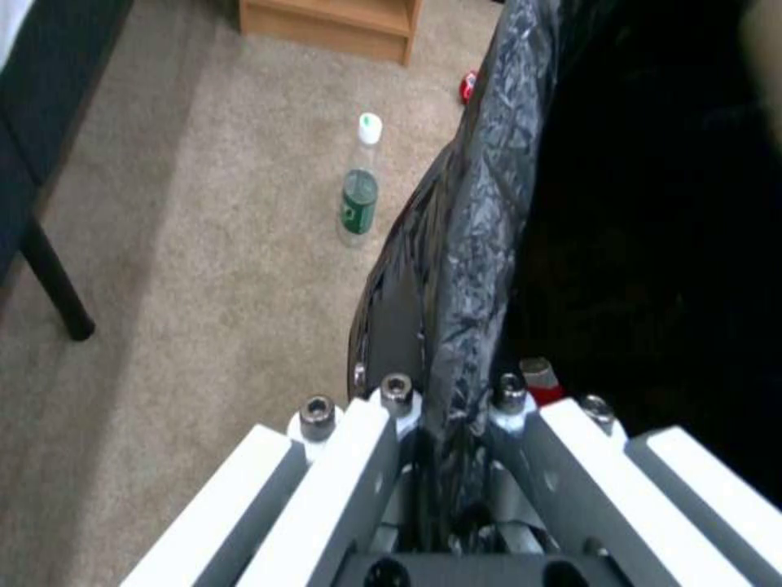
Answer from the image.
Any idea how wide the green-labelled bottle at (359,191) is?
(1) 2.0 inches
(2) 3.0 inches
1

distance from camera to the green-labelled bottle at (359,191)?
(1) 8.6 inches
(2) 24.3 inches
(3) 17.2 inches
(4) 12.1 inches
2

